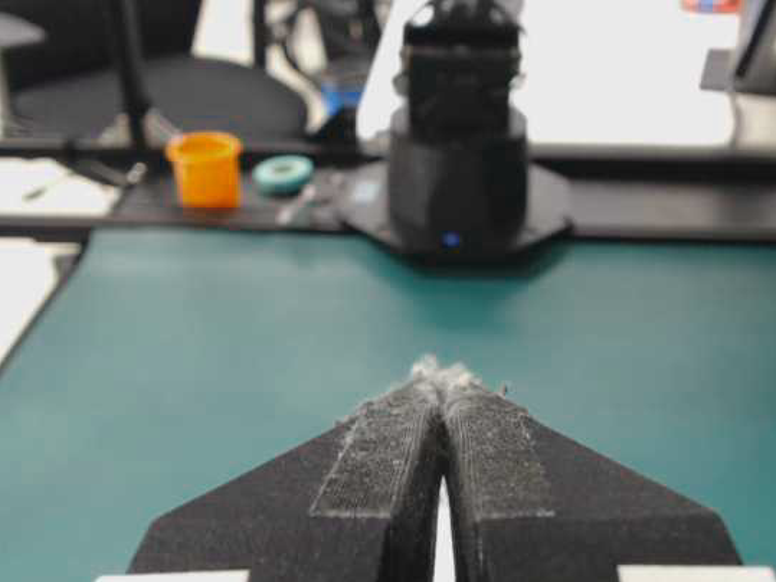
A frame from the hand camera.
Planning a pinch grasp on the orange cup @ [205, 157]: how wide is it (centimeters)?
5.7 cm
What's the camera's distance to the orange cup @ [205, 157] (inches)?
32.8 in
